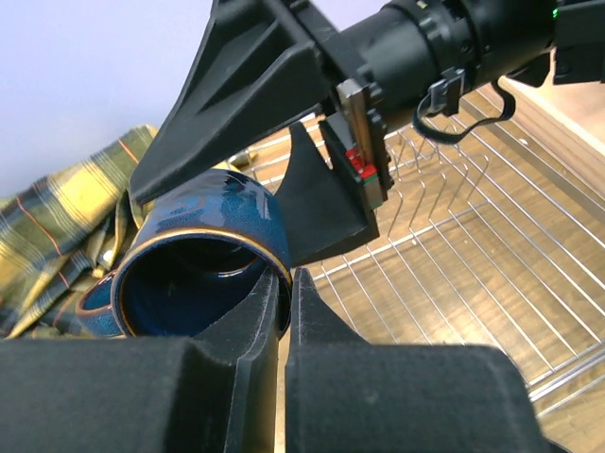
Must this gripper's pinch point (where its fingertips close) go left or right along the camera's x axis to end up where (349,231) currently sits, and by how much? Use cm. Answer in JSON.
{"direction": "right", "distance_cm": 3.1}

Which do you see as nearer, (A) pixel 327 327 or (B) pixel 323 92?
(A) pixel 327 327

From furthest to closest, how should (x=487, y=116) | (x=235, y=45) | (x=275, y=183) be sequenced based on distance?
1. (x=487, y=116)
2. (x=275, y=183)
3. (x=235, y=45)

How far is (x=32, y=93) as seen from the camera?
0.44 meters

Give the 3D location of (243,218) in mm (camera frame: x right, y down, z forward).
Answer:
(-22, -5, 134)

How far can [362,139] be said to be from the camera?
159 mm

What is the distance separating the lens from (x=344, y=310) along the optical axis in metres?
0.43

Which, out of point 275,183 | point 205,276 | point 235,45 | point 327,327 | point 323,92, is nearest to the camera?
point 327,327

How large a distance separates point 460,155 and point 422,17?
1.439ft

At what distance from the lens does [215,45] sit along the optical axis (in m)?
0.15

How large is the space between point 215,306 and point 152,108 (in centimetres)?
44.7

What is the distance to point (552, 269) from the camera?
44.1 centimetres

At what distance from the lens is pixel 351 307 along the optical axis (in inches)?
17.02

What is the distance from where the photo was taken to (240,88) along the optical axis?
0.449 feet

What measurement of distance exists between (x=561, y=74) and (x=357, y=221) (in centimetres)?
11.3

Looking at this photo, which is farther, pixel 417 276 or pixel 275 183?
pixel 275 183

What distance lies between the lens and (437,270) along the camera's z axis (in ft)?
1.49

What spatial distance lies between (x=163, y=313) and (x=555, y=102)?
70.3 cm

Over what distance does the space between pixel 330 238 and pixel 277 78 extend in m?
0.10

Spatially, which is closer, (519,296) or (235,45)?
(235,45)

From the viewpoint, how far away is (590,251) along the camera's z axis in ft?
1.48

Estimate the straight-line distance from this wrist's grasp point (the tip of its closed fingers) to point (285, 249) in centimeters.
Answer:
1.2

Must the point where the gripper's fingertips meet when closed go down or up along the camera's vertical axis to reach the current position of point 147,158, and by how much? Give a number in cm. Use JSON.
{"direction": "up", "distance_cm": 4.5}

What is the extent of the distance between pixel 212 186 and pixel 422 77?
10.7 cm

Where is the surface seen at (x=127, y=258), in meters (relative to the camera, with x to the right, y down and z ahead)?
(-0.060, 0.009, 0.124)

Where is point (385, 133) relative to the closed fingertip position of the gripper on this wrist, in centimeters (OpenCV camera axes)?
(4.0, -6.0, 0.6)

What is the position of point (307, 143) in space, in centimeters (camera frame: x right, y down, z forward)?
(0.2, -5.7, 24.4)
